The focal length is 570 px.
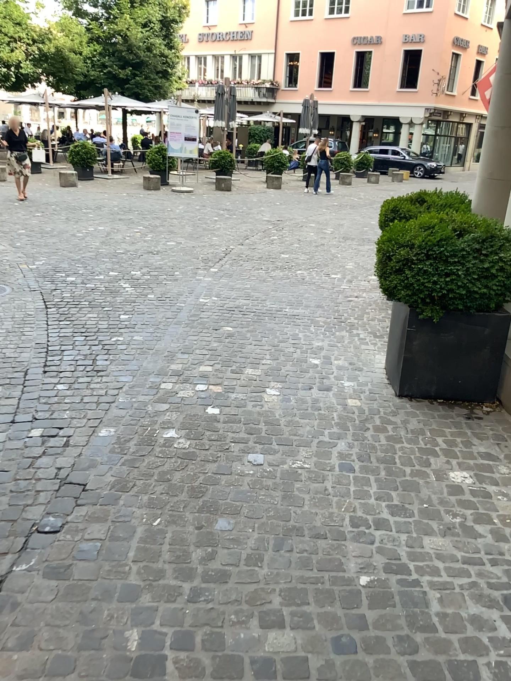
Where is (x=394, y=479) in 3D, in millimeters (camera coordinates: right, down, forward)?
(661, 692, 2697)

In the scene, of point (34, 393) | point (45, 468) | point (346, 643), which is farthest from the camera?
point (34, 393)

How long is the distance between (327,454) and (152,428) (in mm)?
965

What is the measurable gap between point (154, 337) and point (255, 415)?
1.56 metres

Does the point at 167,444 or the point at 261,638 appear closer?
the point at 261,638

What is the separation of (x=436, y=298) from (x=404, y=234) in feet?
1.51

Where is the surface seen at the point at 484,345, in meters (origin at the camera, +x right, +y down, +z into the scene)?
(1.42, 0.08, 3.50)

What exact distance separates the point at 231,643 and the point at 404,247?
249 cm

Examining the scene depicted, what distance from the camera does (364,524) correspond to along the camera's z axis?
2.36 metres

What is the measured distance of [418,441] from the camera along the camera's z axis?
3062 mm

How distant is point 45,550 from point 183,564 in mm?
534

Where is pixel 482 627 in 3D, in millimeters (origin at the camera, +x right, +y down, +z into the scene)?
(739, 960, 1850)

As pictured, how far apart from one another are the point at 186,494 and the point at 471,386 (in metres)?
2.00

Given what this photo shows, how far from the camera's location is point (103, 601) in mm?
1908

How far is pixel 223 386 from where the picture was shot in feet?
12.2

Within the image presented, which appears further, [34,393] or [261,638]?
[34,393]

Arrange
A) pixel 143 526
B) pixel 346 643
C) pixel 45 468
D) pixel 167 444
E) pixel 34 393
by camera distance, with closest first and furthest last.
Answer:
pixel 346 643
pixel 143 526
pixel 45 468
pixel 167 444
pixel 34 393

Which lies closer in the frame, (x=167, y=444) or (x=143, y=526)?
(x=143, y=526)

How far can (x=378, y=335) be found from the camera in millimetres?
4797

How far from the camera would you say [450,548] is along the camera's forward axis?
222cm

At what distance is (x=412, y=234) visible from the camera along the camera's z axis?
11.4ft

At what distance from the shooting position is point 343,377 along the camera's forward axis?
392 cm

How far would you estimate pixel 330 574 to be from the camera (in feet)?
6.77
